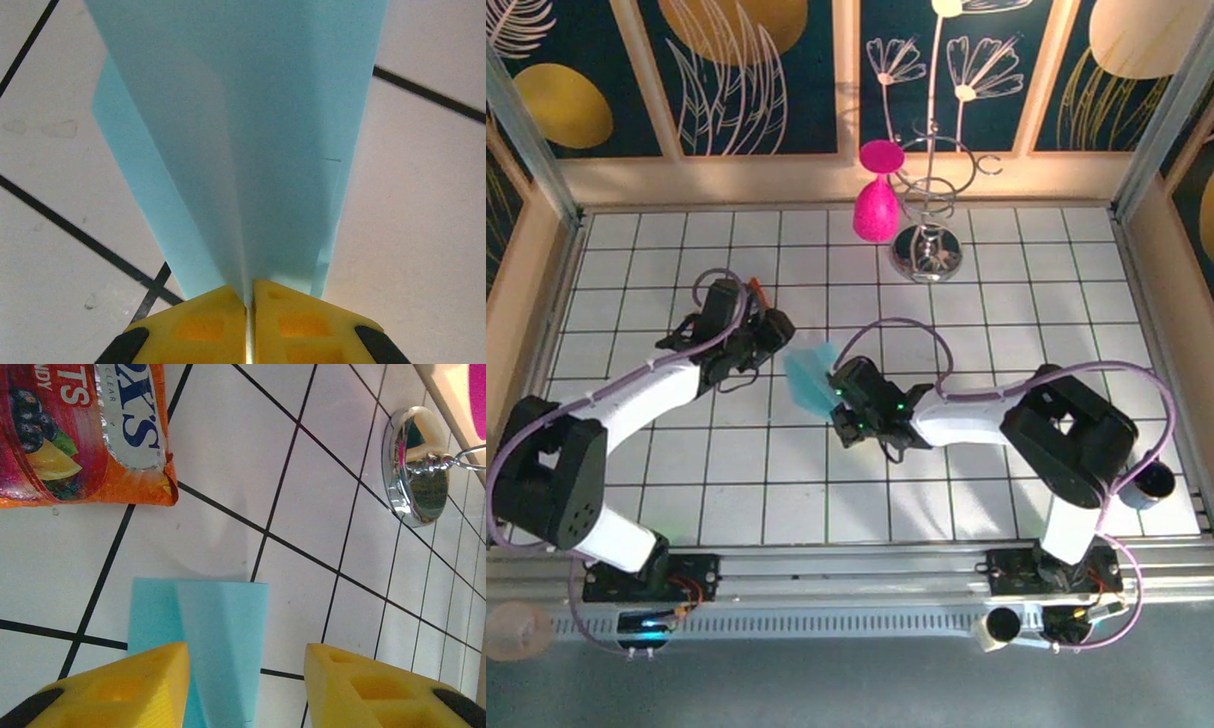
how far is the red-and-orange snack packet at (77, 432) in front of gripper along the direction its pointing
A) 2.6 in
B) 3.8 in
A
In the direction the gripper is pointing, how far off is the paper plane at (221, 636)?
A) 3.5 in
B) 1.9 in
A
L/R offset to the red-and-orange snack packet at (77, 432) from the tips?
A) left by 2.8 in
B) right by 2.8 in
A
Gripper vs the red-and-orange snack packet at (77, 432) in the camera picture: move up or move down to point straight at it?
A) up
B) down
A
